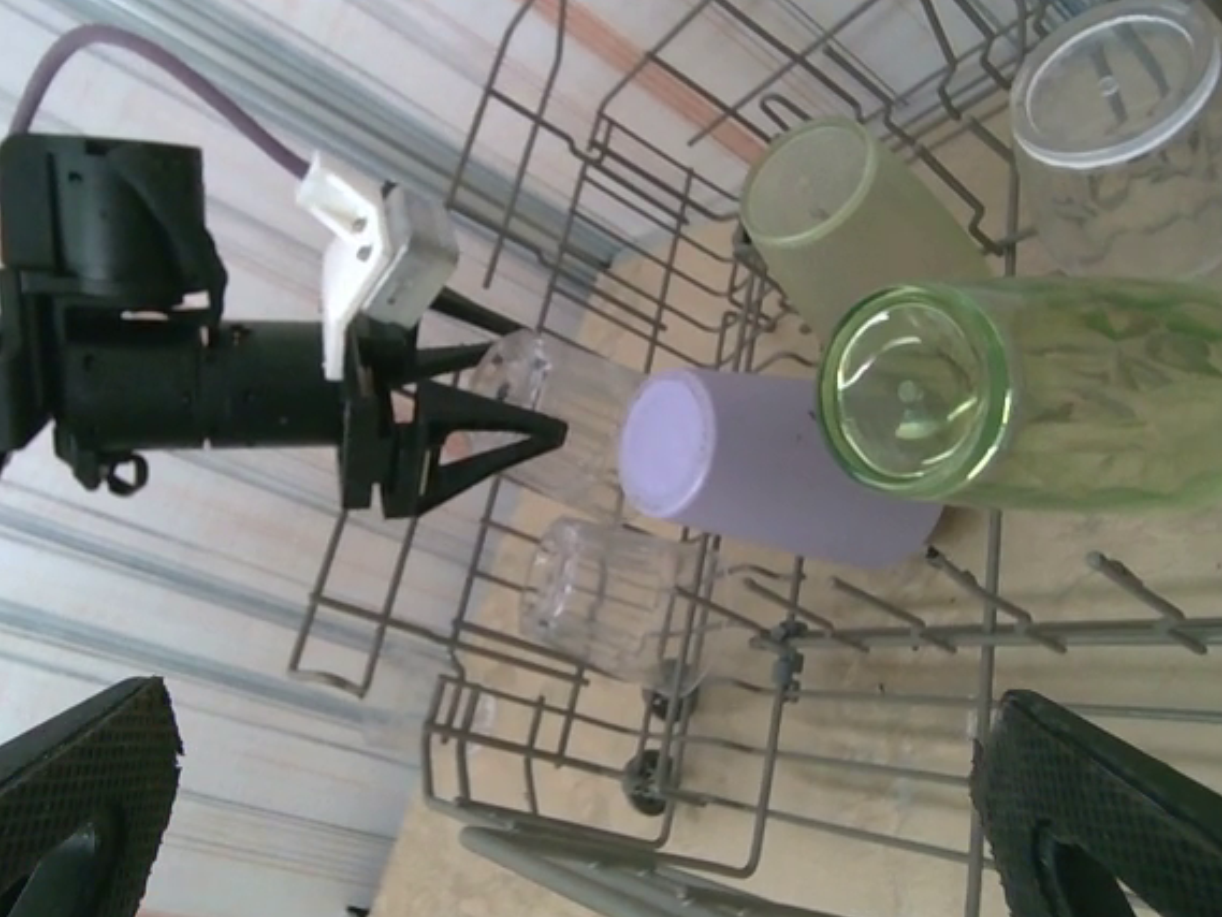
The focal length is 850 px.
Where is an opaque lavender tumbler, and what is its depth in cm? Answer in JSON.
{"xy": [720, 449], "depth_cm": 31.4}
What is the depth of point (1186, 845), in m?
0.065
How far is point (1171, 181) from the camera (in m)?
0.265
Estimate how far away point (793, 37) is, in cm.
57.9
